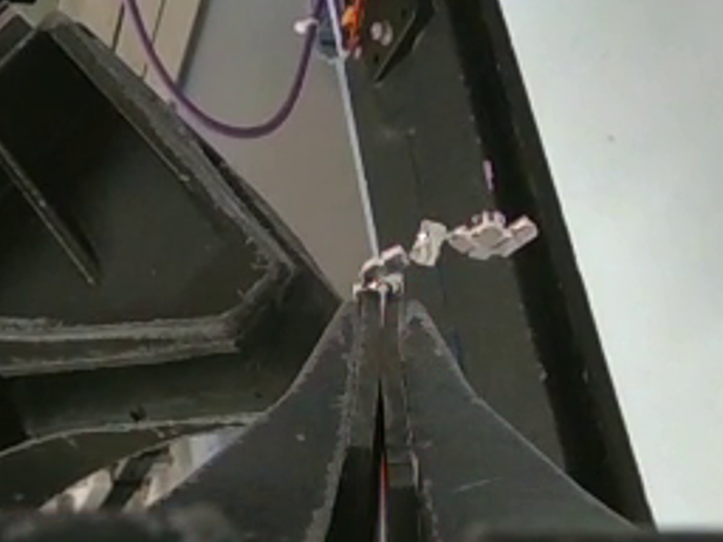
### Estimate depth: the spot at pixel <574, 125>. Roughly is fine.
0.46 m

### What's the range from the camera to the spot at pixel <365, 252>? Roughly is fine.
0.65 m

### What is the depth value of the spot at pixel <721, 334>? Roughly is fine.
0.38 m

### The spot at pixel <292, 261> or the spot at pixel <662, 450>: which one is farther away from the camera?
the spot at pixel <662, 450>

### How far back from the spot at pixel <63, 470> is the spot at pixel <583, 77> along the optical axis? Roughly is fine.
0.24 m

### Give an estimate of the distance between the spot at pixel <292, 261> and the spot at pixel <365, 252>. Roughly is fine.
0.47 m

